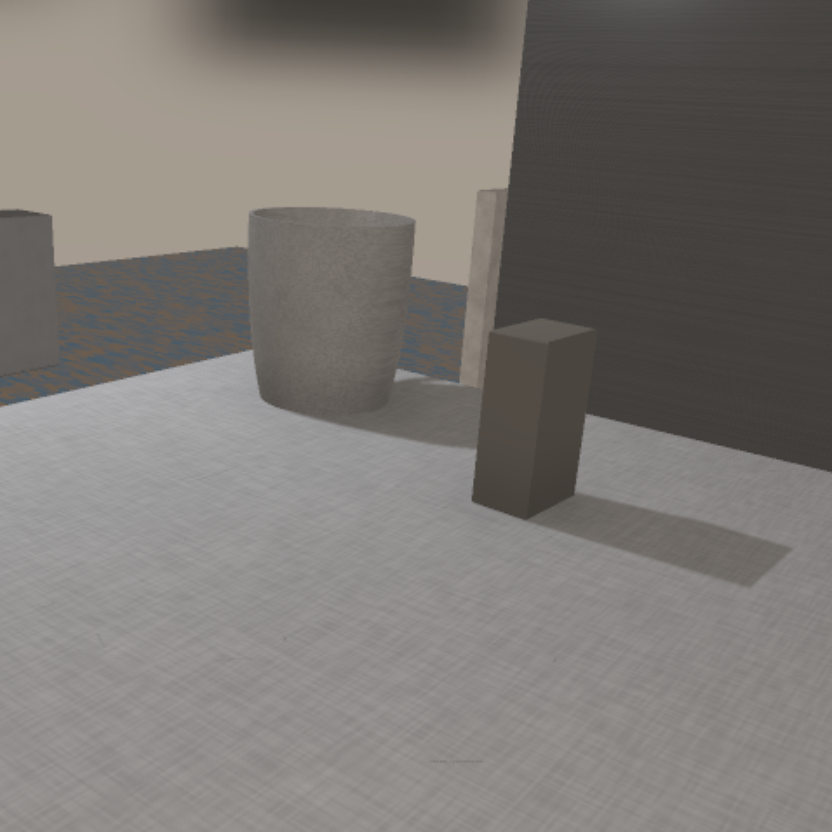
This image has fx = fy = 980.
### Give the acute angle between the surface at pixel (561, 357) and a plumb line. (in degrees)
Roughly 0°

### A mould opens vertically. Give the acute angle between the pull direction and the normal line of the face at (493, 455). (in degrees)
Roughly 90°

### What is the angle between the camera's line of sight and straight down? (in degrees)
Roughly 73°

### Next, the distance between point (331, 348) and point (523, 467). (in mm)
Roughly 165 millimeters

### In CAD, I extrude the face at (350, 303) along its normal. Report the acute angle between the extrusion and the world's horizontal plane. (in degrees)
Roughly 2°

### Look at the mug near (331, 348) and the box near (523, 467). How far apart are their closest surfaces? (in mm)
Roughly 120 millimeters

